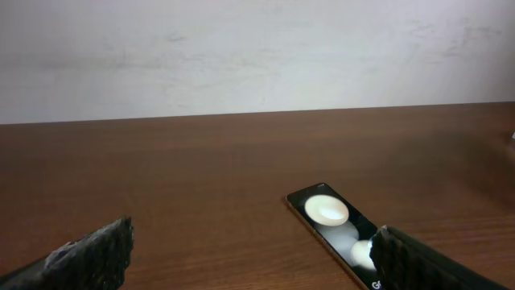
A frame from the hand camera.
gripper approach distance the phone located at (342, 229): 168 millimeters
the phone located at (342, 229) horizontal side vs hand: Right
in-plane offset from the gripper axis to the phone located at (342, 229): Right 102 millimeters; down 157 millimeters
